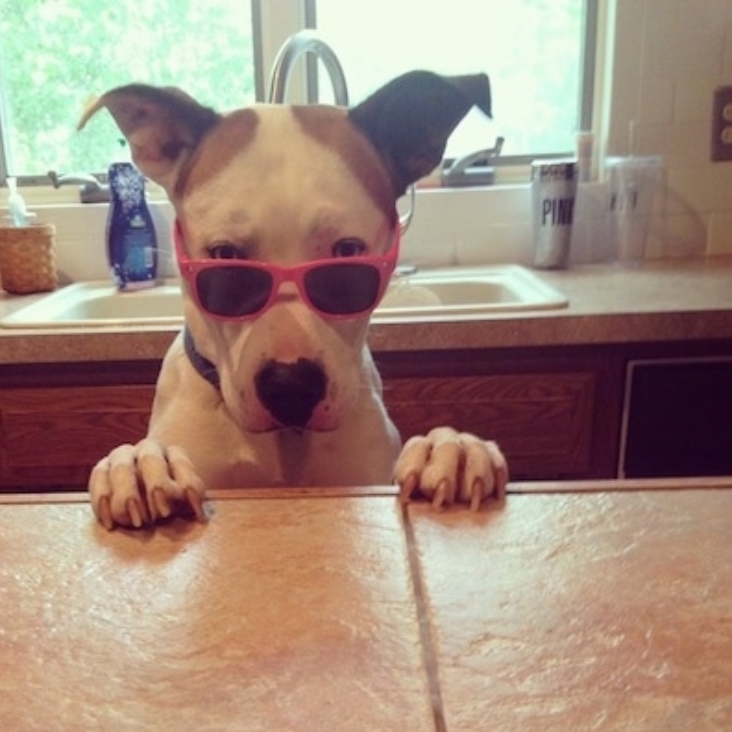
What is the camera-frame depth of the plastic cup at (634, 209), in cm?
227.7
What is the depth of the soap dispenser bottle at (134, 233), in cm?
220.7
